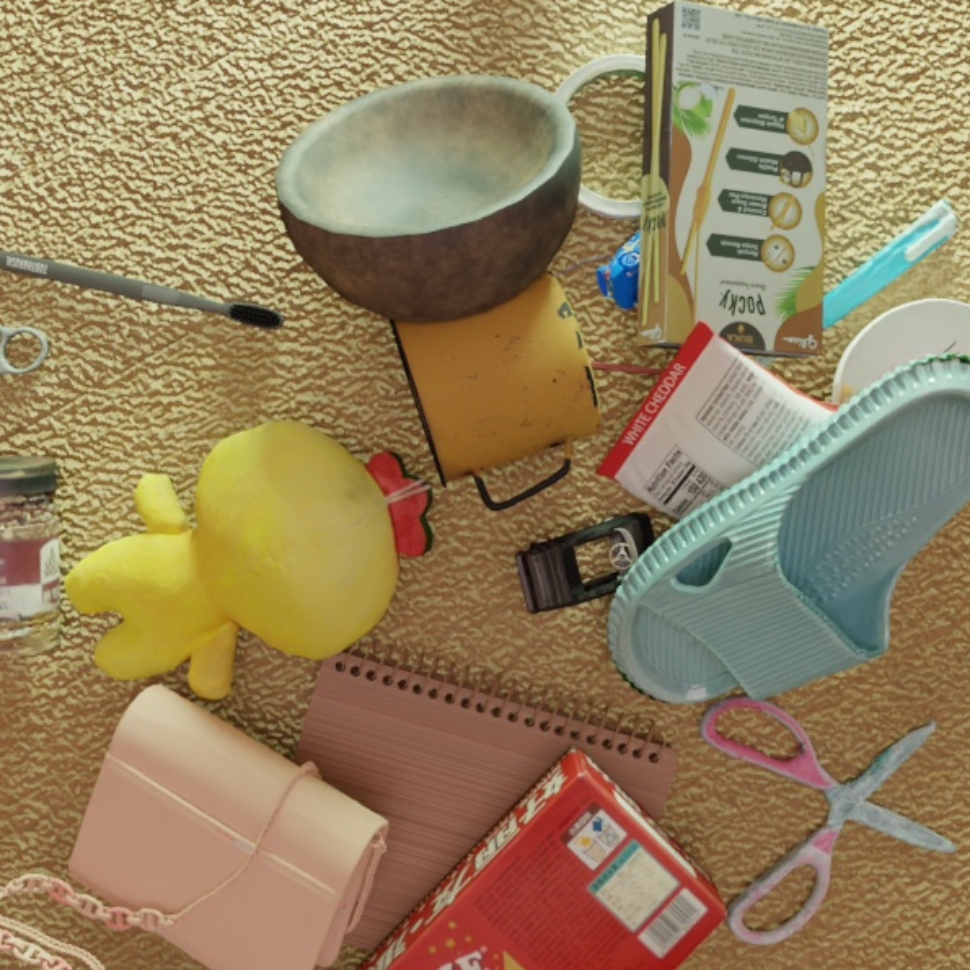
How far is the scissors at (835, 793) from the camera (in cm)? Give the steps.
Opposite edges: (699, 730), (934, 730)
Physical size parallel to the image plane ~ 13.7 cm
Size in the image = 934 - 699 = 235 px
Focal length ~ 1500 px
Depth = focal length * physical size / size in the image = 1500 * 13.7 / 235 = 87.4 cm
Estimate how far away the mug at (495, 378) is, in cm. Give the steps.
Opposite edges: (483, 312), (540, 491)
Physical size parallel to the image plane ~ 10.3 cm
Size in the image = sqrt((540 - 483)**2 + (491 - 312)**2) = 188 px
Depth = focal length * physical size / size in the image = 1500 * 10.3 / 188 = 82.2 cm
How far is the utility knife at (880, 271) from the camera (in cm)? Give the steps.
Opposite edges: (820, 321), (954, 211)
Physical size parallel to the image plane ~ 10.1 cm
Size in the image = sqrt((954 - 820)**2 + (321 - 211)**2) = 173 px
Depth = focal length * physical size / size in the image = 1500 * 10.1 / 173 = 87.6 cm
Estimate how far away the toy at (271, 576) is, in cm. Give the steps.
Opposite edges: (95, 648), (429, 488)
Physical size parallel to the image plane ~ 20.3 cm
Size in the image = sqrt((429 - 95)**2 + (648 - 488)**2) = 370 px
Depth = focal length * physical size / size in the image = 1500 * 20.3 / 370 = 82.3 cm
